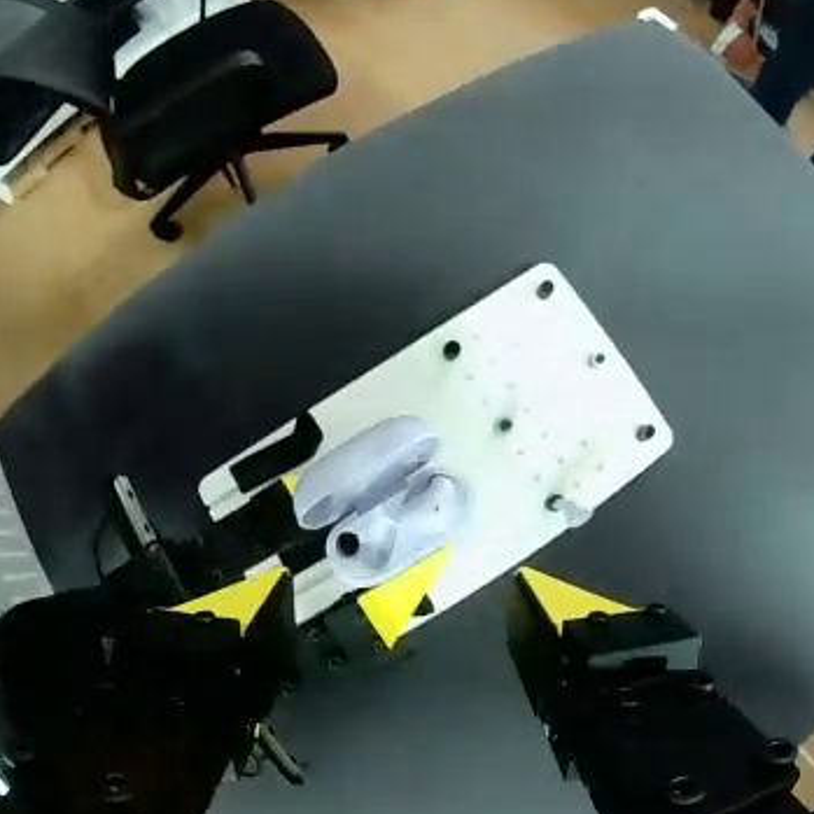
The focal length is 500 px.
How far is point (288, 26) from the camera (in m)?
0.851
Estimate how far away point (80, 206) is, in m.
1.258
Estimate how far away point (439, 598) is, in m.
0.302
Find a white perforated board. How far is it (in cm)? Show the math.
Position in the image: (535, 365)
Opposite edges: (425, 336), (558, 535)
Size in the image = sqrt((558 - 425)**2 + (535 - 336)**2) = 239 px
Real size ~ 16.0 cm
Distance from the camera = focal length * real size / size in the image = 500 * 16.0 / 239 = 33.5 cm
